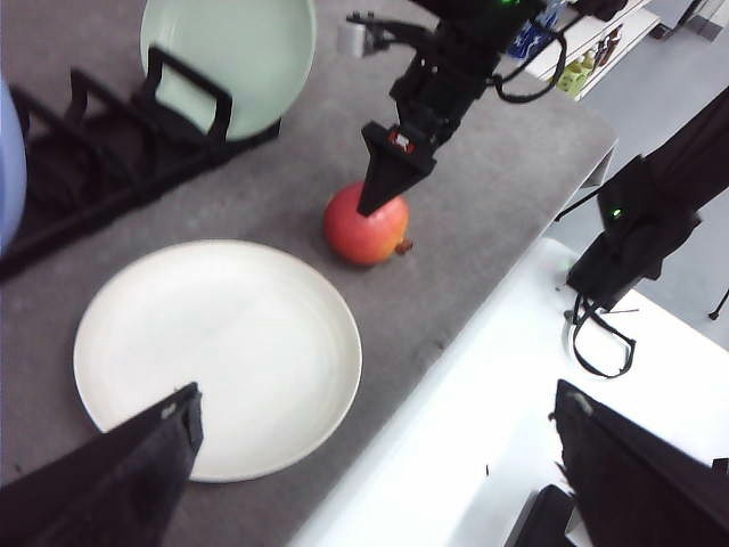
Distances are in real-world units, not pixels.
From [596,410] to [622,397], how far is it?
0.439m

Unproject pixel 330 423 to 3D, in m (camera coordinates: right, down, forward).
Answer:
(-0.035, 0.110, 0.379)

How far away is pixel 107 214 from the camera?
448 mm

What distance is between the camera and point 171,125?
520 millimetres

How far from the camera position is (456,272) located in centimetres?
54.4

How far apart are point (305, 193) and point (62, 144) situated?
230mm

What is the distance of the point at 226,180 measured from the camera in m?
0.533

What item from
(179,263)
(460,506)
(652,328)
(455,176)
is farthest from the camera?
(455,176)

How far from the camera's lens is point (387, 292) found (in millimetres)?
501

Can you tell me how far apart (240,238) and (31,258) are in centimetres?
16.5

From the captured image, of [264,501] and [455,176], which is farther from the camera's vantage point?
[455,176]

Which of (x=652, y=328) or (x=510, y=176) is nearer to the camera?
(x=652, y=328)

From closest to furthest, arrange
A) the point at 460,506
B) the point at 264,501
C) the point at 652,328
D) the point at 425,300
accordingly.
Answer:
the point at 264,501
the point at 460,506
the point at 425,300
the point at 652,328

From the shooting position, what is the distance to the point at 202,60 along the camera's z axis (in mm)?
549

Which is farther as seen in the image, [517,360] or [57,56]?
[57,56]

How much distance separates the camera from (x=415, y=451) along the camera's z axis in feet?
1.326

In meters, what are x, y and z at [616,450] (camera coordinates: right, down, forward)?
(0.043, 0.032, 0.095)

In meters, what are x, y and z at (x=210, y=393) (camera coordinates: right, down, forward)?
(-0.124, 0.089, 0.381)

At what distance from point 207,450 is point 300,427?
0.064 metres

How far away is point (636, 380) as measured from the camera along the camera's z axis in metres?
0.513

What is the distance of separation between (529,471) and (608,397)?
126mm

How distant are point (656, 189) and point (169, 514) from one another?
46.1 centimetres

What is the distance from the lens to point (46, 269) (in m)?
0.411
